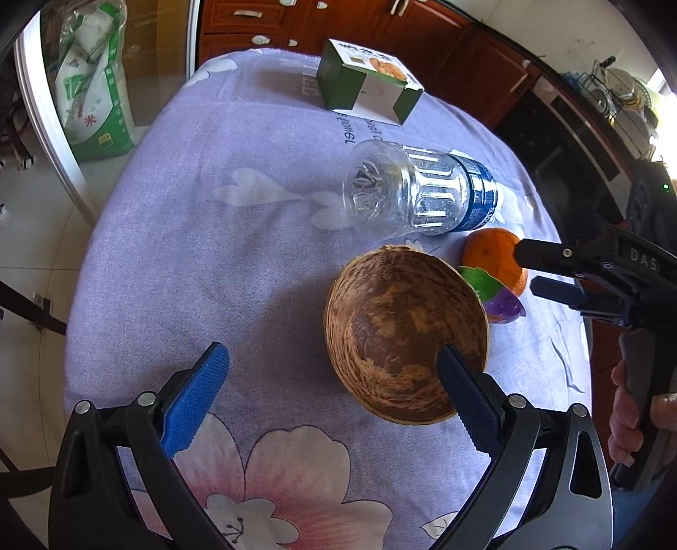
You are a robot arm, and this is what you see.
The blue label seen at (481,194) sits 16.1 centimetres from the camera.
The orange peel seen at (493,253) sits 17.8 centimetres from the camera.
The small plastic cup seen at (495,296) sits 15.0 centimetres from the camera.
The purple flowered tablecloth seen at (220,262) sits 14.4 centimetres from the camera.
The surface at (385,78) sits 20.2 centimetres from the camera.
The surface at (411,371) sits 14.3 centimetres from the camera.
